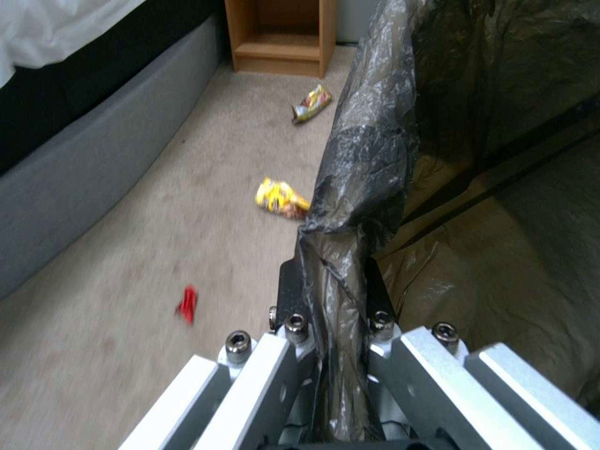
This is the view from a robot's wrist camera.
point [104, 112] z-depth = 68.3 cm
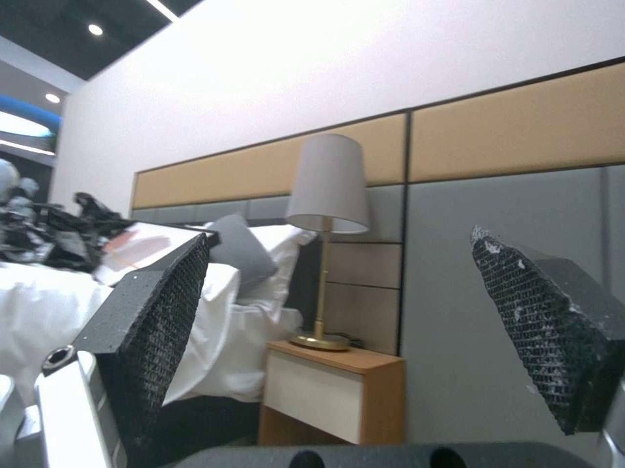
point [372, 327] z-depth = 114.2 cm
